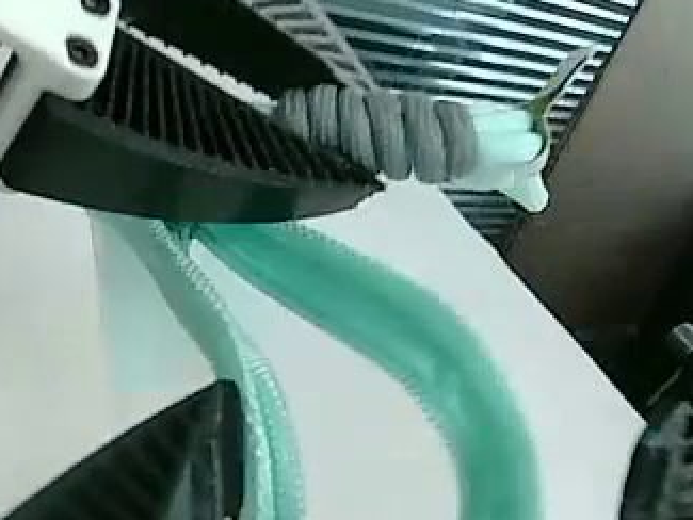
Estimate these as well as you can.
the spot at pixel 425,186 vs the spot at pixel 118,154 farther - The spot at pixel 425,186.
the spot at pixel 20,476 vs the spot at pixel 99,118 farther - The spot at pixel 20,476.
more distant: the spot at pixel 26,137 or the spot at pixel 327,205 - The spot at pixel 327,205.
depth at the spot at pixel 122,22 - 7.0 inches.
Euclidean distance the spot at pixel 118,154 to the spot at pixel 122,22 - 1.6 inches.
